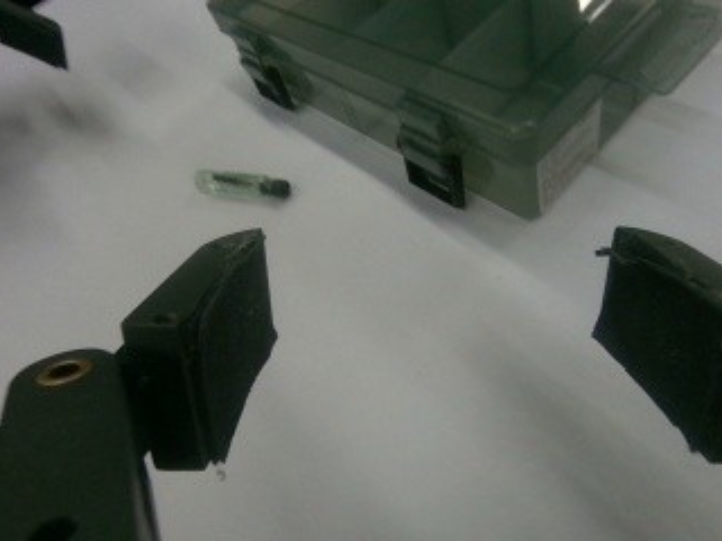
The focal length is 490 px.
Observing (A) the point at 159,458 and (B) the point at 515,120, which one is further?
(B) the point at 515,120

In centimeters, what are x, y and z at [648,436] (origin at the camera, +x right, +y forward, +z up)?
(7.6, 12.2, -4.4)

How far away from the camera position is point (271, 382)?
0.573ft

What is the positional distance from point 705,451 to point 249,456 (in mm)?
132

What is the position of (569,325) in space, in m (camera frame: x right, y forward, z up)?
(0.064, 0.146, -0.017)

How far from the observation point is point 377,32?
20.3 centimetres

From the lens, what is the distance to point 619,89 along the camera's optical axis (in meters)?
0.158

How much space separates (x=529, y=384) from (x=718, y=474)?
50 millimetres

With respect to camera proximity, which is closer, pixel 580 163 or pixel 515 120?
pixel 515 120

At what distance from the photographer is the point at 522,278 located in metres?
0.161

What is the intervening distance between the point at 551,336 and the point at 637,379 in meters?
0.060

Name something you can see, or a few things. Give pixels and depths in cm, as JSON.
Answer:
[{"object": "vial", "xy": [242, 183], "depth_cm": 22.8}, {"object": "box", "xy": [465, 68], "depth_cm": 17.1}]

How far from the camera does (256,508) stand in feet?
0.499

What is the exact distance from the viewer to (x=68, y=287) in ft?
0.800

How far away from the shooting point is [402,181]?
0.204 metres

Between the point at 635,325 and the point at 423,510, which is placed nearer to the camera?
the point at 635,325

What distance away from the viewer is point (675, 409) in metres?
0.077

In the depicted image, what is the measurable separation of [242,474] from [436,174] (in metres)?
0.120
